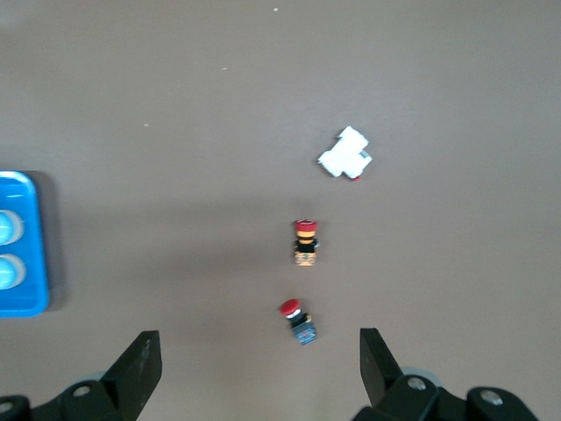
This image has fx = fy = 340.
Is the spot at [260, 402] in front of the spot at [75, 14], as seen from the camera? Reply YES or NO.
NO
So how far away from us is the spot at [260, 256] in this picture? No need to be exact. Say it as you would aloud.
sixty-two centimetres
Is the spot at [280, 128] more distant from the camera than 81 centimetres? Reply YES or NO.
NO
